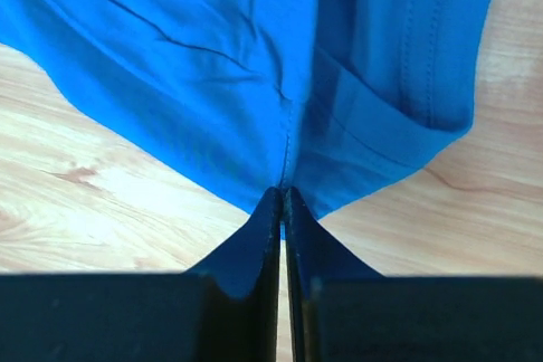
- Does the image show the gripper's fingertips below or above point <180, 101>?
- below
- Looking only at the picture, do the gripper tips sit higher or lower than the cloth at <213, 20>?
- lower
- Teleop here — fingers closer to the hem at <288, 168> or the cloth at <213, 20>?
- the hem
